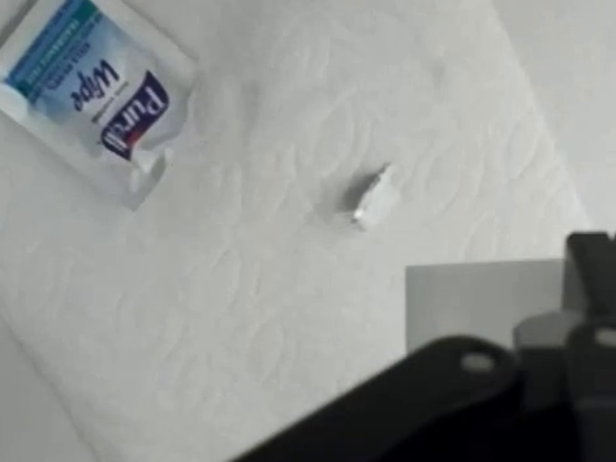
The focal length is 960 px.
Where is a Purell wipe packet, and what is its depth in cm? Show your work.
Position in the image: (97, 81)
Endpoints: (19, 22), (173, 145)
Size in pixels = √((173 − 19)² + (145 − 22)²) = 197 px
Physical size ≈ 5.5 cm
Depth = focal length × physical size ÷ size in pixels = 960 × 5.5 ÷ 197 = 26.8 cm
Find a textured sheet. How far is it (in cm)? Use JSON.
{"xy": [258, 103], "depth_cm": 28.8}
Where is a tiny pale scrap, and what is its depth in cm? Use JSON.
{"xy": [375, 198], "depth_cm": 29.6}
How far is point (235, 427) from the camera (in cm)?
31.9
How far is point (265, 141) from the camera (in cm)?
29.2
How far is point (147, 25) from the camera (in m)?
0.277
